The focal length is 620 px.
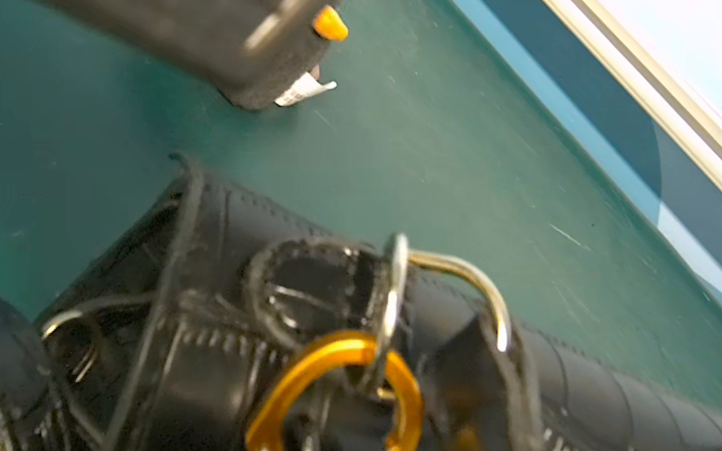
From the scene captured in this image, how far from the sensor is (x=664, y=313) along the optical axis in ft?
1.694

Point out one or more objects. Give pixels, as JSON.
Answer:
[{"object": "gold clip", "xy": [281, 404]}]

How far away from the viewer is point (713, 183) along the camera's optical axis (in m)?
0.529

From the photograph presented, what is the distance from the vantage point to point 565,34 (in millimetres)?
543

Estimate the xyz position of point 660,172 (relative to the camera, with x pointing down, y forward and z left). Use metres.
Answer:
(-0.044, 0.551, -0.237)

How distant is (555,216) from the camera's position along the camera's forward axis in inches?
19.49

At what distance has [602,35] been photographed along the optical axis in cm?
52.7

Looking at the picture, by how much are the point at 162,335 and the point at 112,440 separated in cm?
1.9

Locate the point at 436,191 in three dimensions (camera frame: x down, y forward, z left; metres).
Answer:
(-0.022, 0.415, -0.045)

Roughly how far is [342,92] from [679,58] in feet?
0.958

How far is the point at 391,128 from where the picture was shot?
422 millimetres

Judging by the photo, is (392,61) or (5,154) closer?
(5,154)

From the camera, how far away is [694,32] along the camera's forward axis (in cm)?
52.2

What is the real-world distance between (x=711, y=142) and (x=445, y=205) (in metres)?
0.238

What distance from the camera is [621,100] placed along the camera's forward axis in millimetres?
543

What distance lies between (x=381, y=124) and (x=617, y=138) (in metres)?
0.244
